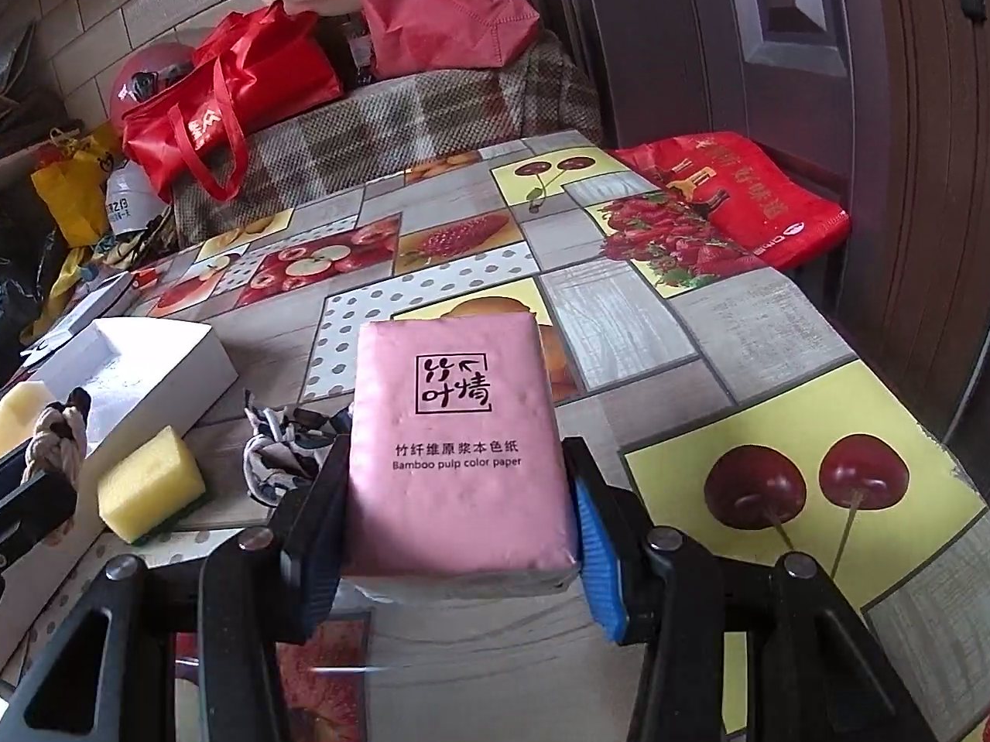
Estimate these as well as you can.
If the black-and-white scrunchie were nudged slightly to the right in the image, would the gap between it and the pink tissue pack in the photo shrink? yes
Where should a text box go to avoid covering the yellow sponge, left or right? right
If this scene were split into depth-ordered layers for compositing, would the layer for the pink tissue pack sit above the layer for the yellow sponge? yes
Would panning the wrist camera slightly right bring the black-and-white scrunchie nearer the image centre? no
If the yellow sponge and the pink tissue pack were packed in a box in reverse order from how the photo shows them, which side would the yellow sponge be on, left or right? right
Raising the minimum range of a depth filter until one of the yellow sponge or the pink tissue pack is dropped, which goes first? the pink tissue pack
